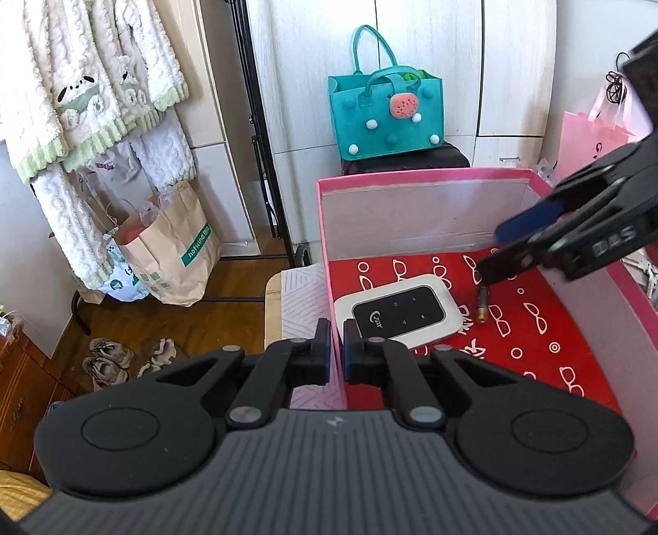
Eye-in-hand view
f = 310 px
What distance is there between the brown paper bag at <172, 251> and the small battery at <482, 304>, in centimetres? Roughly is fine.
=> Close to 88 centimeters.
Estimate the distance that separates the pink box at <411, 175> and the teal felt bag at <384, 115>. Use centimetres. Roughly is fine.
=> The distance is about 55 centimeters.
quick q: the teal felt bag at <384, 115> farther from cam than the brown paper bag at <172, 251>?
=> no
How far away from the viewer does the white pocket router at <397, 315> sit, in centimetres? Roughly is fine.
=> Estimated at 24 centimeters.
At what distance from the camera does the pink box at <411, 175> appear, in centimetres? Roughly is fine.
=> It's roughly 24 centimeters from the lens.
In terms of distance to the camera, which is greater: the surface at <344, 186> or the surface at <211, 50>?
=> the surface at <211, 50>
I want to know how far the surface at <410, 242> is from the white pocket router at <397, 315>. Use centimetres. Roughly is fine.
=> It's about 7 centimeters.
